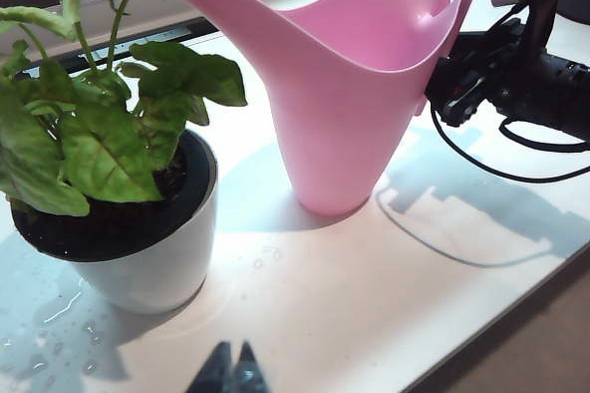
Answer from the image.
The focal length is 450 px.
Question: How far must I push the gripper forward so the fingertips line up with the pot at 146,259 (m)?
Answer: 0.166m

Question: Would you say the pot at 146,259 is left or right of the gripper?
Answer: left

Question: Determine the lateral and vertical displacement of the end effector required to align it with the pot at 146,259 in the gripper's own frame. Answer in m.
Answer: 0.079m to the left / 0.109m down

